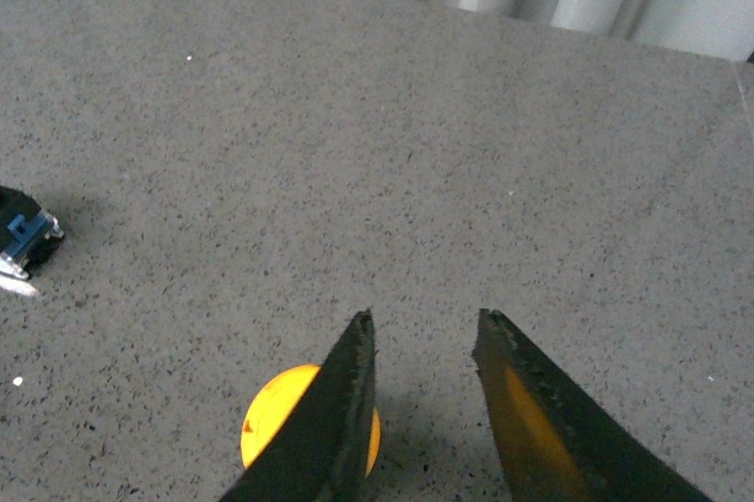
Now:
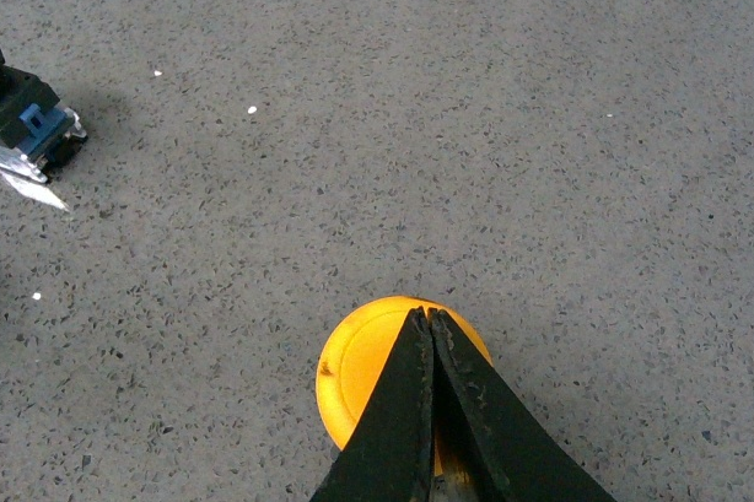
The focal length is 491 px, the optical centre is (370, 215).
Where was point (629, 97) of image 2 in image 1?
[526, 177]
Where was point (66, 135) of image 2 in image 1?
[46, 236]
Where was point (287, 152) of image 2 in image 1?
[239, 240]
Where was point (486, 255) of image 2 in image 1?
[405, 320]
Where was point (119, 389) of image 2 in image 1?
[92, 458]
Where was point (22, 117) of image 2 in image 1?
[9, 226]
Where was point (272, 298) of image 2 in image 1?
[224, 369]
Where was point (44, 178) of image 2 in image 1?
[26, 275]
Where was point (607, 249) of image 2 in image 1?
[506, 309]
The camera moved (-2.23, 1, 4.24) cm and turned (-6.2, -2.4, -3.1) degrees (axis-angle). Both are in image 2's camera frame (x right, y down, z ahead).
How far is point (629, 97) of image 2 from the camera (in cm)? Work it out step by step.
Same point in image 1: (526, 177)
Lens distortion: small
Without the rotation = (526, 177) rotated by (6.2, 2.4, 3.1) degrees = (555, 131)
Parallax in x = 555 - 629 = -74 px
Pixels from centre = 555 - 370 = 185 px
Depth = (focal length · move right - pixels from centre · move ahead) / parallax = (491 · (-2.23) - 185 · 4.24) / (-74) = (-1094.93 - 784.4) / (-74) = -1879.33 / (-74) = 25.4 cm
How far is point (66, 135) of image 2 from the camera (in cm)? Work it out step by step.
Same point in image 1: (46, 236)
Lens distortion: small
Without the rotation = (46, 236) rotated by (6.2, 2.4, 3.1) degrees = (75, 166)
Parallax in y = 166 - 135 = 31 px
Pixels from centre = 166 - 215 = -49 px
Depth = (focal length · move down - pixels from centre · move ahead) / parallax = (491 · 1 - (-49) · 4.24) / 31 = (491 - (-207.76)) / 31 = 698.76 / 31 = 22.5 cm
